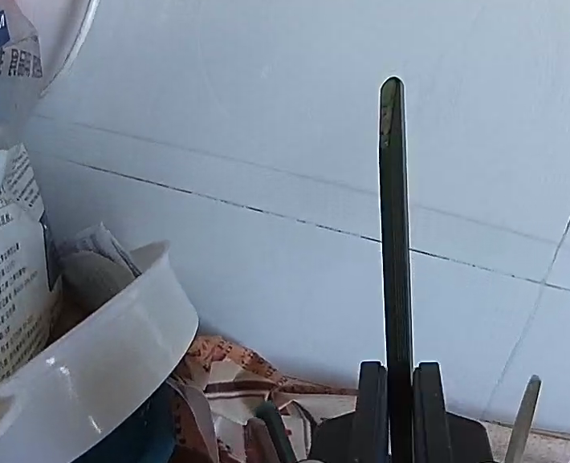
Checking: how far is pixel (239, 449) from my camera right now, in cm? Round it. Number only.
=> 34
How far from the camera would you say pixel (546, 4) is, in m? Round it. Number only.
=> 0.23
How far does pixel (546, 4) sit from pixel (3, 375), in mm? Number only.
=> 334
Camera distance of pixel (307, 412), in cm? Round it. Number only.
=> 33
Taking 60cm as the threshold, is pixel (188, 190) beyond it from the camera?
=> no
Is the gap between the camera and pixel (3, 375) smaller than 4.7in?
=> no
